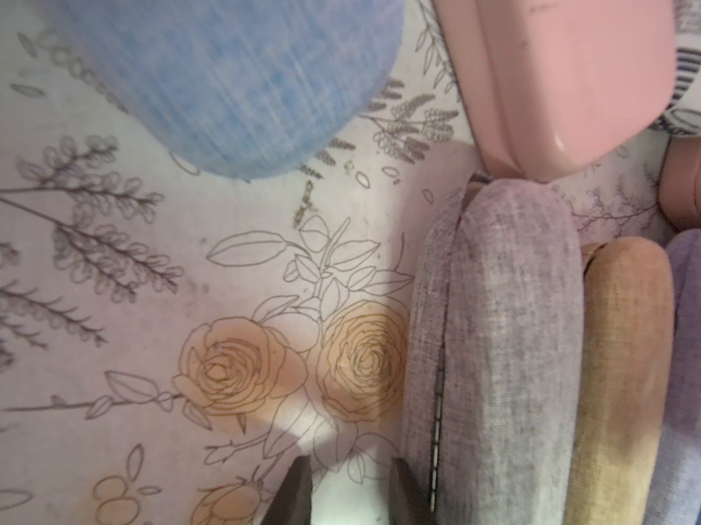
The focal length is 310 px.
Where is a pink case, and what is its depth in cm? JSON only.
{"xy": [567, 67], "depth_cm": 8.5}
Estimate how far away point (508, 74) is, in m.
0.088
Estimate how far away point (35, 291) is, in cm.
6.7
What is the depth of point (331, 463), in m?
0.102
